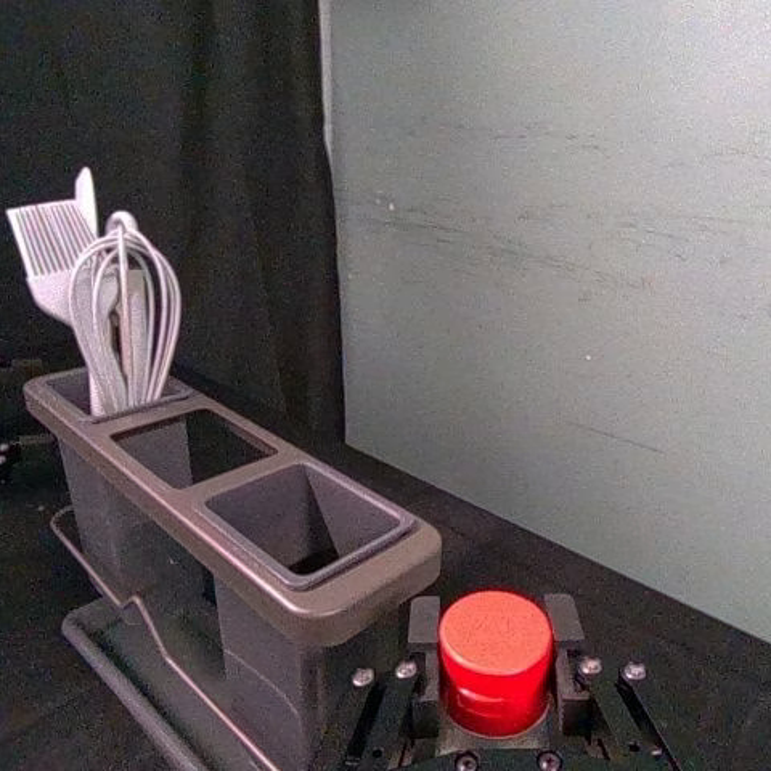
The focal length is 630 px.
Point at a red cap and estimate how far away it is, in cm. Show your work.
Location: (497, 659)
Edge pixels: (496, 590), (496, 736)
Size in pixels = 736 - 590 = 146 px
Physical size ≈ 2.7 cm
Distance from the camera = focal length · physical size / size in pixels = 630 · 2.7 / 146 = 11.7 cm
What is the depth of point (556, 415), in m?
0.835
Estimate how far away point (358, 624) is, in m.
0.185
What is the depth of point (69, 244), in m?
0.290
